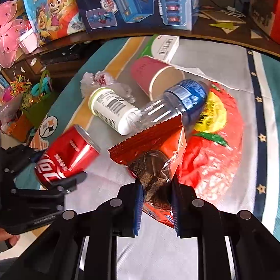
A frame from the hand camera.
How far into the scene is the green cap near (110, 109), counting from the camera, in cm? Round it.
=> 23 cm
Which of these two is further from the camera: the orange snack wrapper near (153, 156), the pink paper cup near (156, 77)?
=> the pink paper cup
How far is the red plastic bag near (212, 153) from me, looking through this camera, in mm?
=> 177 mm
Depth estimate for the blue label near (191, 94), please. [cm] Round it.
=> 21 cm
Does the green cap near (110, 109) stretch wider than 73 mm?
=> no
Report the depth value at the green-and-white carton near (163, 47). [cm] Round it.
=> 33 cm
